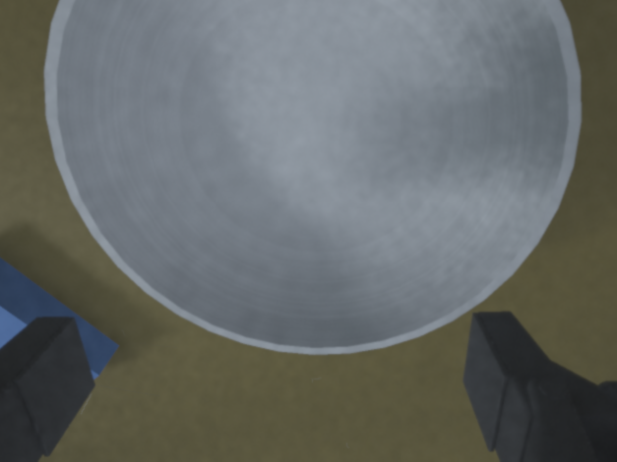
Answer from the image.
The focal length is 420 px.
The block located at (20, 305) lies to the gripper's left.
To reach point (443, 76), the hand has to go right.
To center the bowl located at (314, 124) on the tool axis, the gripper moves 1 cm right and 5 cm up.
From the wrist cam's viewpoint, getting the tool on point (133, 126) means going up.
The gap between the jaw tips and point (519, 268) is about 10 cm.
